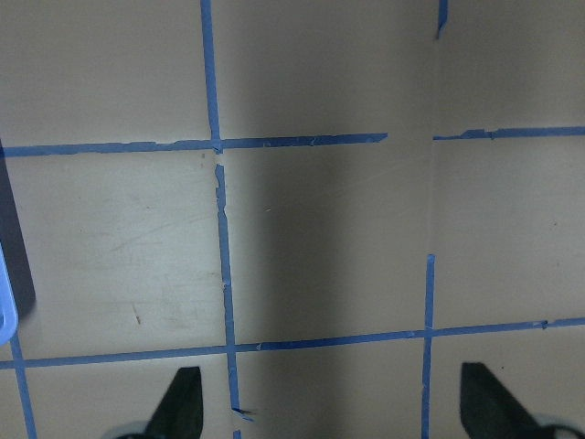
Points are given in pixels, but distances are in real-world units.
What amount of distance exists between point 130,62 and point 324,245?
0.280 metres

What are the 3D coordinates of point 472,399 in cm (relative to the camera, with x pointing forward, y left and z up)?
(13.6, -5.7, -5.7)

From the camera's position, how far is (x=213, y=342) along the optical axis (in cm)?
50.0

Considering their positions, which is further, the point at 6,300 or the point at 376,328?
the point at 376,328

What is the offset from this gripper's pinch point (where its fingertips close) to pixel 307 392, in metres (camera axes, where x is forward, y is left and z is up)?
(0.366, -0.003, -0.156)

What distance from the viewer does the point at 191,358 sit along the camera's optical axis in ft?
1.649

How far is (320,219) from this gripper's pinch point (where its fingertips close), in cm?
32.5

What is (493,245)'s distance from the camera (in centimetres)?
50.7

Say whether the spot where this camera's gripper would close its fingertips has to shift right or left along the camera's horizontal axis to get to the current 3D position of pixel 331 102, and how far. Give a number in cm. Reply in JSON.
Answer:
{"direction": "right", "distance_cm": 2.6}

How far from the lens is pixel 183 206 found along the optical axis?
1.518ft

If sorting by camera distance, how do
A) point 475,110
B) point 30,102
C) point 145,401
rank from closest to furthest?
1. point 30,102
2. point 475,110
3. point 145,401

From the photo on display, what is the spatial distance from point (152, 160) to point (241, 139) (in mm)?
97

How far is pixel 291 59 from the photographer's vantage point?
0.440 meters

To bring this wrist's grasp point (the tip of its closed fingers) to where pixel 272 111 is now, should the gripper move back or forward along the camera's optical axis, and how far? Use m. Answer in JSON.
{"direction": "forward", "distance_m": 0.289}

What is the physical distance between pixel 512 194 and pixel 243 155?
314 millimetres

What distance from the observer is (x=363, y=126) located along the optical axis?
46.1cm

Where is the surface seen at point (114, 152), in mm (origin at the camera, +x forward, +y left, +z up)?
(444, 189, 72)

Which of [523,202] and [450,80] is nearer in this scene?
[450,80]

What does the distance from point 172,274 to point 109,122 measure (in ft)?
0.577

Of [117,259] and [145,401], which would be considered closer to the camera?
[117,259]

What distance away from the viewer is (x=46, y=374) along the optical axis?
0.490 m

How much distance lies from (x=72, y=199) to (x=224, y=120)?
0.182 metres

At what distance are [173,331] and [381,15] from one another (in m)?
0.416

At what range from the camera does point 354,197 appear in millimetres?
478

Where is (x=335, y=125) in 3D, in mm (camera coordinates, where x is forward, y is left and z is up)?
(458, -43, 103)

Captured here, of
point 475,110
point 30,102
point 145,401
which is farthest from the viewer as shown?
point 145,401

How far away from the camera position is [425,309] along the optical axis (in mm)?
517
